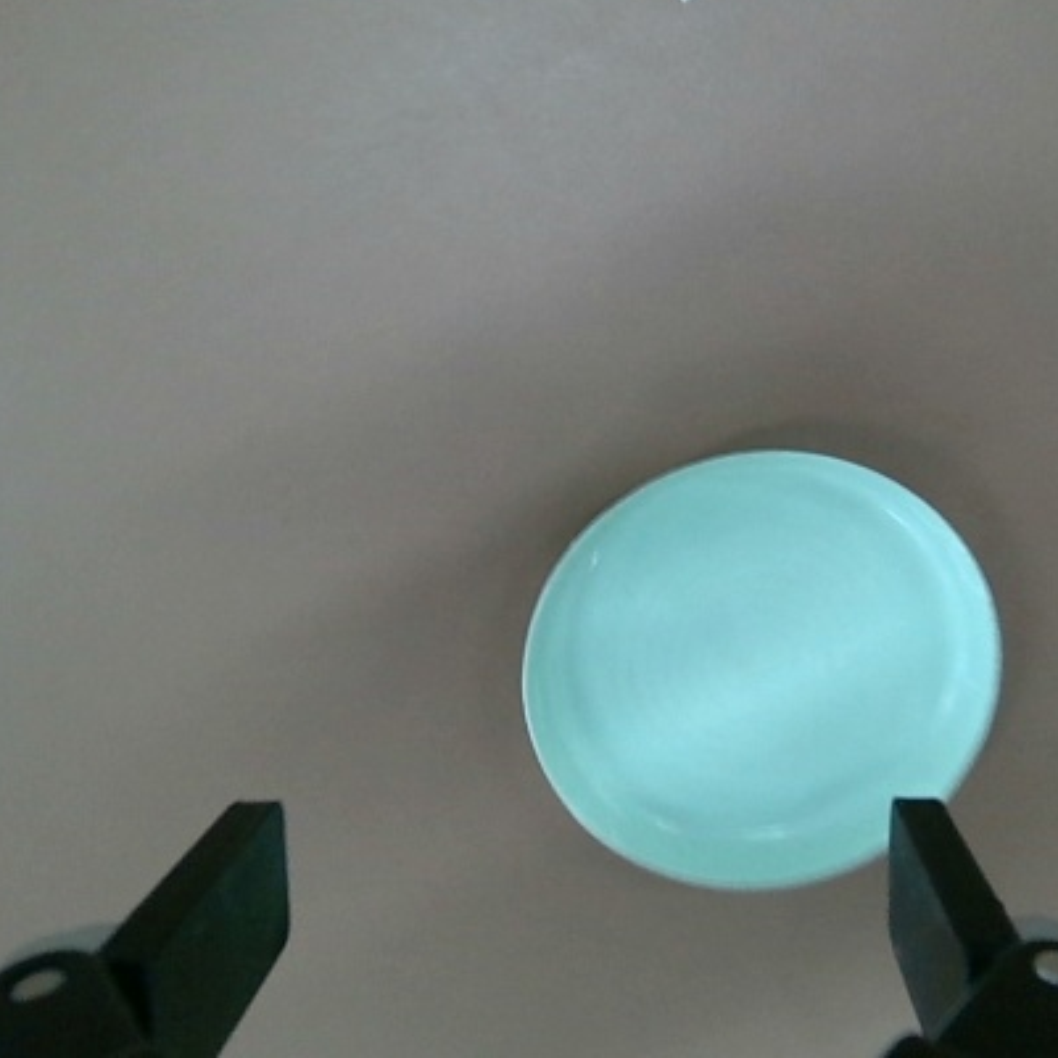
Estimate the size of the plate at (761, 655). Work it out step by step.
True span: about 19.1 cm
Edges: (523, 670), (998, 670)
Apparent span = 998 - 523 = 475 px
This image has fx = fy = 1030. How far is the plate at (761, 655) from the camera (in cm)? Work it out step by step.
Depth = focal length * true span / apparent span = 1030 * 19.1 / 475 = 41.4 cm
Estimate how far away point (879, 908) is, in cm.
44.2
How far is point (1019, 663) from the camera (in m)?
0.416
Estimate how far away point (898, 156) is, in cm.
35.9
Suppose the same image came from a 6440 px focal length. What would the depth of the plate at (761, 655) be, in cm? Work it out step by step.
Depth = focal length * true span / apparent span = 6440 * 19.1 / 475 = 259.0 cm
